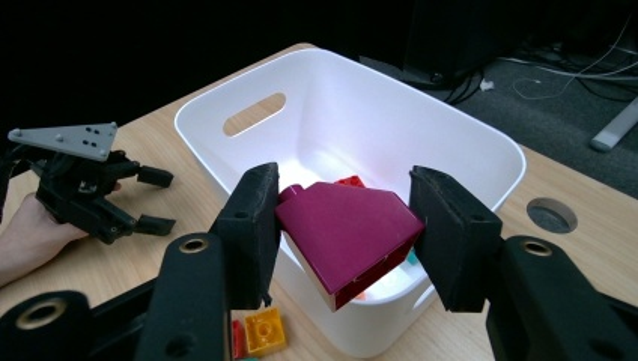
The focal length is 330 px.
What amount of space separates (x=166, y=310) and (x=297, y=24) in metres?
1.092

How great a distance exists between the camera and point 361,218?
0.097 m

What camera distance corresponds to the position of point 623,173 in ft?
3.984

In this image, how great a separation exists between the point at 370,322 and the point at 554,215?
1.040ft

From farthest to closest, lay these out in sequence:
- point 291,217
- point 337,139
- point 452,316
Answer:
1. point 337,139
2. point 452,316
3. point 291,217

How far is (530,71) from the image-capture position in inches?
67.04

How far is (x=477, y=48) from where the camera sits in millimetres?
1606

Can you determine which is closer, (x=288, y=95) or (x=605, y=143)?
(x=288, y=95)

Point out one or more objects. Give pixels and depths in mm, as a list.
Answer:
- purple block (346, 229): 95 mm

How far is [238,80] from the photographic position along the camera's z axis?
33.4 cm

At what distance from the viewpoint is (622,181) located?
119.4 centimetres

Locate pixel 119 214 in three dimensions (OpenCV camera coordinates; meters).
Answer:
(-0.211, 0.035, 0.346)

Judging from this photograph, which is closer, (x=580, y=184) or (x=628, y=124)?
(x=580, y=184)

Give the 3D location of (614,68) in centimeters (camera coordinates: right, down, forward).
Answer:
(150.7, -57.4, 164.5)

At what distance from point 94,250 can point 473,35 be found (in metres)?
1.684

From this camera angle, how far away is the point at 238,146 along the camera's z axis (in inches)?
14.72

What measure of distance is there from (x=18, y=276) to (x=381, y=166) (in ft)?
1.377

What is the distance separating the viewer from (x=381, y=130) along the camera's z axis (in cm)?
35.2
